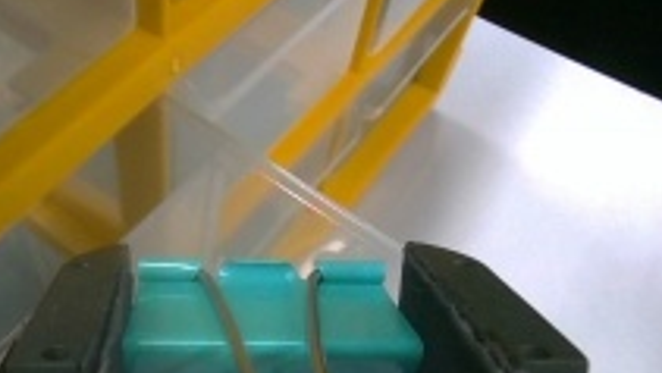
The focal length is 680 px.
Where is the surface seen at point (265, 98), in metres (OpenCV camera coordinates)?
(-0.022, -0.028, 0.223)

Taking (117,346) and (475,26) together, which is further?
(475,26)

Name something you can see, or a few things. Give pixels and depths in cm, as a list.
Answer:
- teal binder clip (265,336): 9.1 cm

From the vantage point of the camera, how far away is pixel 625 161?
1.508 ft

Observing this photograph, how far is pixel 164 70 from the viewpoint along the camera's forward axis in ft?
0.454

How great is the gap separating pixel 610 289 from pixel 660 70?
0.275 metres

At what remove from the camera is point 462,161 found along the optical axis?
43.5cm

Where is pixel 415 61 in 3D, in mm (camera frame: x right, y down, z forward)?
(37, -57, 333)

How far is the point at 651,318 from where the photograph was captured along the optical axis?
1.282ft

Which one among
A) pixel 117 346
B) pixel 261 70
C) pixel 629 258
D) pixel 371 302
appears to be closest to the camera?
pixel 117 346

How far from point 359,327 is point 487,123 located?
1.243 ft

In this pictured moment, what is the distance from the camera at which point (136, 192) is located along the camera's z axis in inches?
7.09

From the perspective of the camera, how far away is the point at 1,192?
10.9cm

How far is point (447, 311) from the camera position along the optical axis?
8.7 centimetres

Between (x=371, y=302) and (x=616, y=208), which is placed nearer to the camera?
(x=371, y=302)

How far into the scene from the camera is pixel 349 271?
0.363 feet

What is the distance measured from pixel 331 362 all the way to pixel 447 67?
0.352 metres

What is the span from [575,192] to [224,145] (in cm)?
33.1
